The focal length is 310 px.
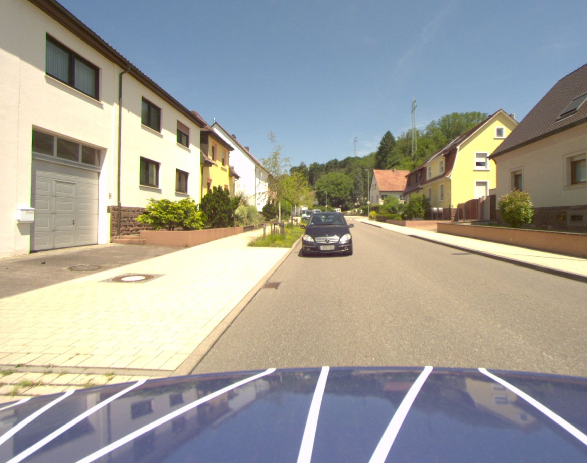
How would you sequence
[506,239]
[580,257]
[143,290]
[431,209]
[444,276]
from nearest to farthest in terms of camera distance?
[143,290]
[444,276]
[580,257]
[506,239]
[431,209]

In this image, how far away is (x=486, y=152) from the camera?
25251 mm

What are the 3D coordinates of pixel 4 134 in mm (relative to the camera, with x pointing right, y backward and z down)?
(-7321, -8594, -2533)

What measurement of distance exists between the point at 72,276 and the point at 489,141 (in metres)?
30.0

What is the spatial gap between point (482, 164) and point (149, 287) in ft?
103

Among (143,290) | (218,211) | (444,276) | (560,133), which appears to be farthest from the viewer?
(218,211)

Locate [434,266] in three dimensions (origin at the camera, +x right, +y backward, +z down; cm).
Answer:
(426, -876, 104)

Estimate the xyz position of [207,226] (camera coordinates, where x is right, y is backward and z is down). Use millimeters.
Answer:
(-4688, -17721, -312)

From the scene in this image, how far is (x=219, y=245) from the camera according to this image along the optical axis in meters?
14.3

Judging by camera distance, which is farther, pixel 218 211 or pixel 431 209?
pixel 431 209

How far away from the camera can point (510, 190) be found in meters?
16.8

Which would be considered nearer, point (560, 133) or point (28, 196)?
point (28, 196)

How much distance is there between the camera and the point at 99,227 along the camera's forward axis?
12316mm

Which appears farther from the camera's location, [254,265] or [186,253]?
[186,253]

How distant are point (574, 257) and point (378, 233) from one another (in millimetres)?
13979

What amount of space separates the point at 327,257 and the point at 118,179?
28.8ft

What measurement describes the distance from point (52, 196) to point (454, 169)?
1061 inches

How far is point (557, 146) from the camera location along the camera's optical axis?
12.9m

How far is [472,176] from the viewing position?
2553cm

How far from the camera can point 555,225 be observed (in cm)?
1316

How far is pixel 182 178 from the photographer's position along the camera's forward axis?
1873 centimetres

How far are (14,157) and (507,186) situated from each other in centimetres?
2198

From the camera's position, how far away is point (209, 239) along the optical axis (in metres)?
14.7
